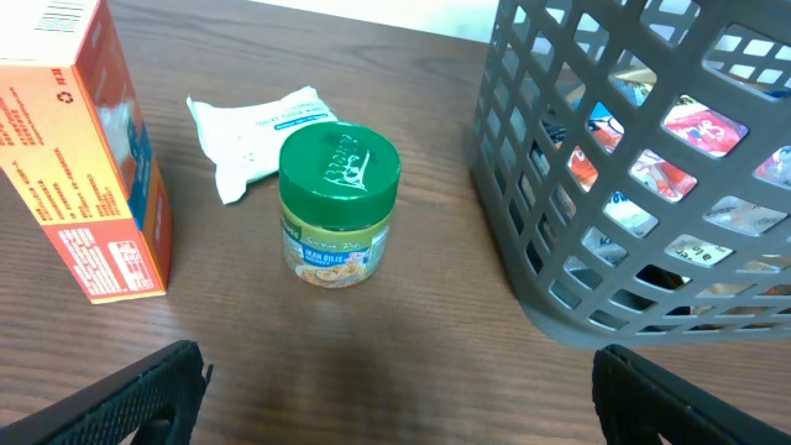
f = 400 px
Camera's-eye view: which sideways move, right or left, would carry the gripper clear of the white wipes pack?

right

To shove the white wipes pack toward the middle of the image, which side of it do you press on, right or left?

left

